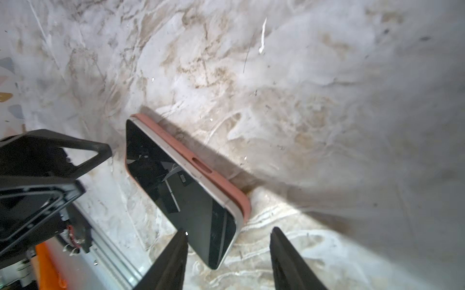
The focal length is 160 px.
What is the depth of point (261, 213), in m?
0.124
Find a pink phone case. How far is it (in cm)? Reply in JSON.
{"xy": [236, 195], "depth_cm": 12.1}
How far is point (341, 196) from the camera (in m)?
0.096
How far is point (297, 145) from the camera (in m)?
0.103
